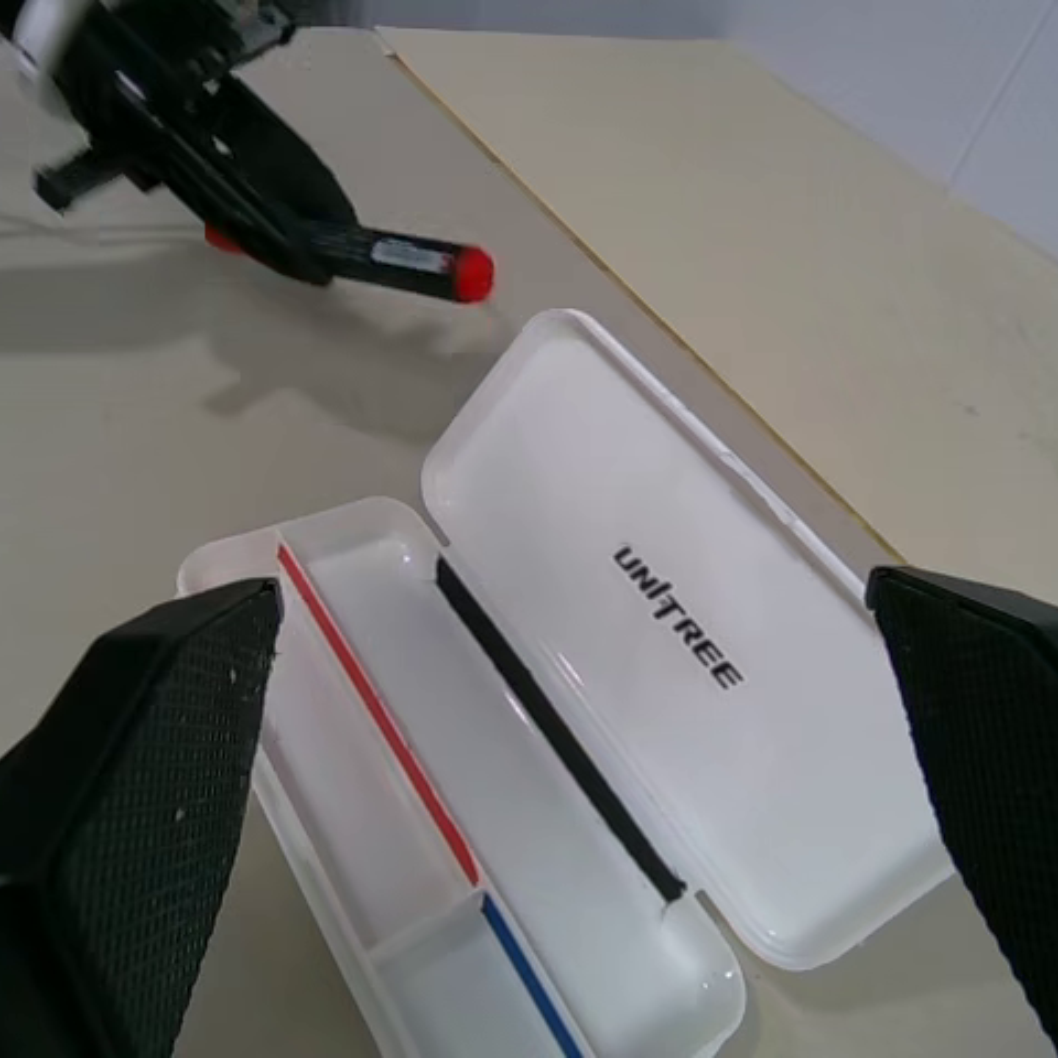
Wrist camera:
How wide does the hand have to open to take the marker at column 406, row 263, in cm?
2.0 cm
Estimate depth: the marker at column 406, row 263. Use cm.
31.7 cm
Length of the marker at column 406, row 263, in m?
0.068 m
